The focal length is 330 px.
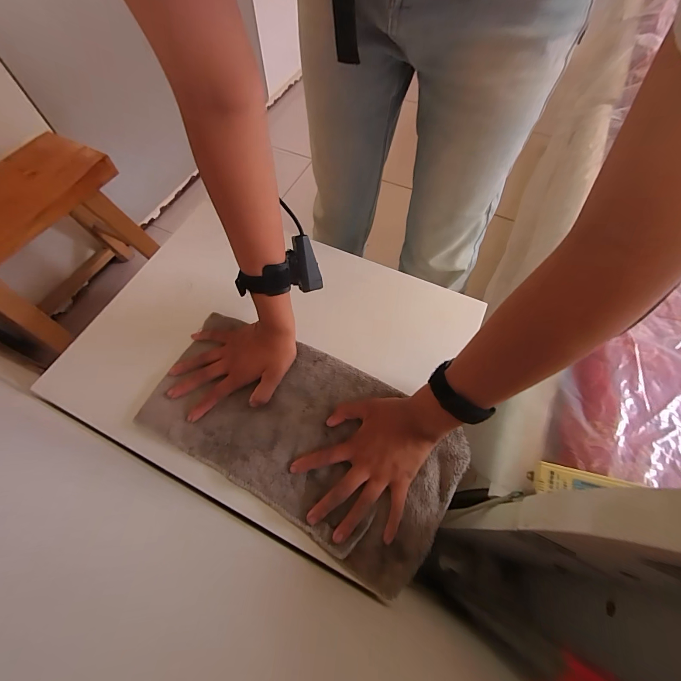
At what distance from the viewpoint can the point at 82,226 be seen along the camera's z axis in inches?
36.27

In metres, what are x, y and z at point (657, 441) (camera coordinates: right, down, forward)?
(0.393, 0.125, 0.405)

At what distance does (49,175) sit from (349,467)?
0.859m

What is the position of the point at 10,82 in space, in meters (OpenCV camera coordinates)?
(-1.145, -0.895, 1.133)

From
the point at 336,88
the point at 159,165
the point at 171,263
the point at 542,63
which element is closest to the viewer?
the point at 542,63

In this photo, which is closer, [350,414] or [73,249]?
[350,414]

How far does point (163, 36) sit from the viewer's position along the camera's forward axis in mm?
221

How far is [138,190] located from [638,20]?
1668 mm

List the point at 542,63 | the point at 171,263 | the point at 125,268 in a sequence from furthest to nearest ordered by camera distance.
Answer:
the point at 125,268 → the point at 171,263 → the point at 542,63

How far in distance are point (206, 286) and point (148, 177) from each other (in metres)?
0.936

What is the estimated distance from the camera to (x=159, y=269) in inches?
21.32

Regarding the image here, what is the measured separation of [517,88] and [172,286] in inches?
21.55

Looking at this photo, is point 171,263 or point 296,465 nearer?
point 296,465

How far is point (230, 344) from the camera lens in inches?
17.07

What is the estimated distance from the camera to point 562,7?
322 millimetres

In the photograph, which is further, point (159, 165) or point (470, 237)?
point (159, 165)

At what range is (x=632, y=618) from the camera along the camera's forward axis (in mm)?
345

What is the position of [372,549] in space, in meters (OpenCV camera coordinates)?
(0.033, 0.220, 0.343)

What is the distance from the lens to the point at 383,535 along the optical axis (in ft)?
1.142

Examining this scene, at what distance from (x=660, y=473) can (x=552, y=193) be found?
0.866 meters

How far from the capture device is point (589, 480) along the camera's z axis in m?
0.351

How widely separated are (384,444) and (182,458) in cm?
24.7

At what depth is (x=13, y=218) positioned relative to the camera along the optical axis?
637mm
